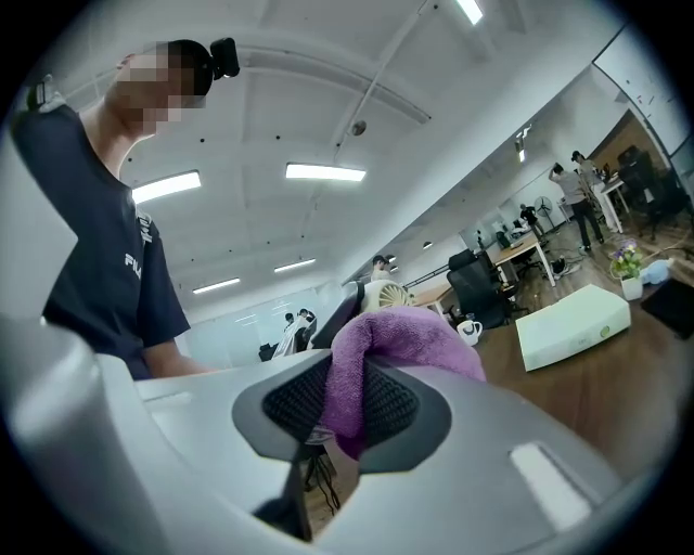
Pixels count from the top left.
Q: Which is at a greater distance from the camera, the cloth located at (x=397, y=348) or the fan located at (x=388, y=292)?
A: the fan
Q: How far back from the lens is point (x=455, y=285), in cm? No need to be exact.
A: 177 cm
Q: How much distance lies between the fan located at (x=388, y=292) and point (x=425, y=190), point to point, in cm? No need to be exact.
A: 325 cm
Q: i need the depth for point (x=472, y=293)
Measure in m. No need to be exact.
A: 1.59 m
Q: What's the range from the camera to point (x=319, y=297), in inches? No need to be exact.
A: 237 in
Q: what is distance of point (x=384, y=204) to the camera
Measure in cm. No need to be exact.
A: 353 cm
